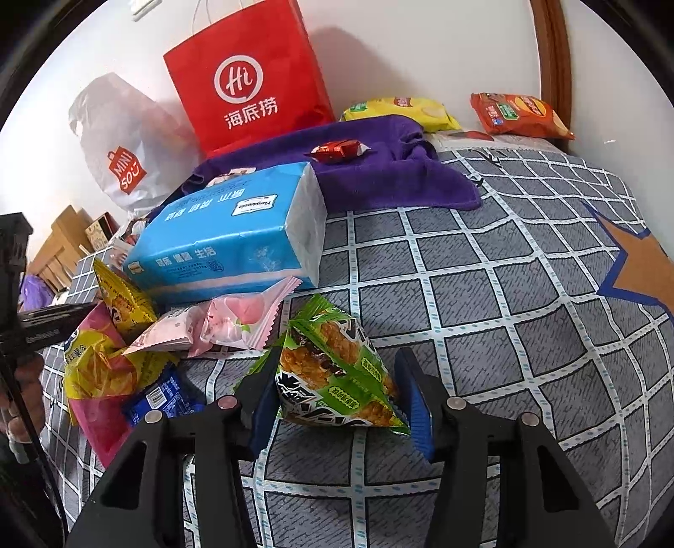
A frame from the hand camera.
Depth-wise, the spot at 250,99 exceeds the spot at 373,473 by 219 millimetres.
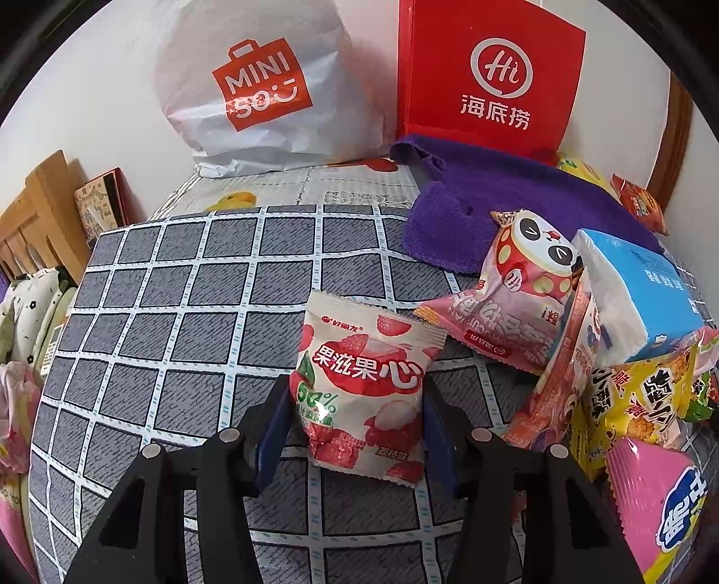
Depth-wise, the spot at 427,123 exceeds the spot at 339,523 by 187 millimetres.
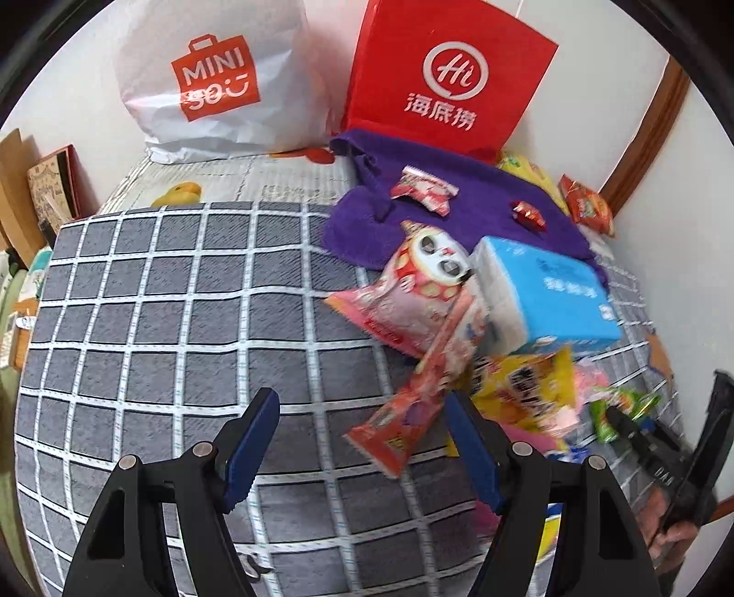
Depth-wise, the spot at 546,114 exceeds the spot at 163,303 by 193 millimetres.
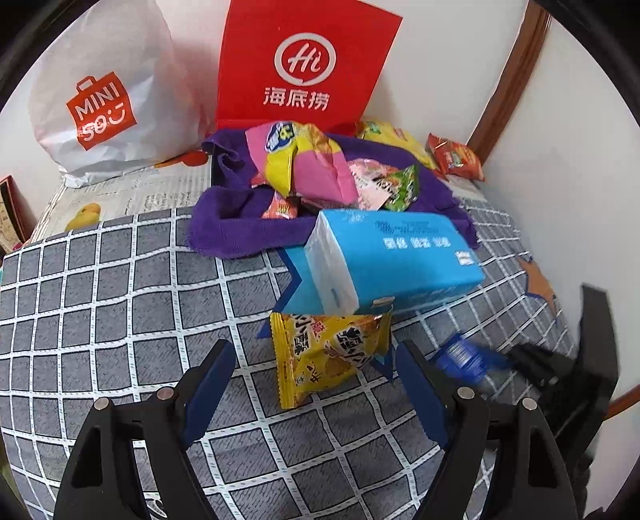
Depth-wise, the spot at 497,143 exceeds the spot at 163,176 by 242 millimetres.
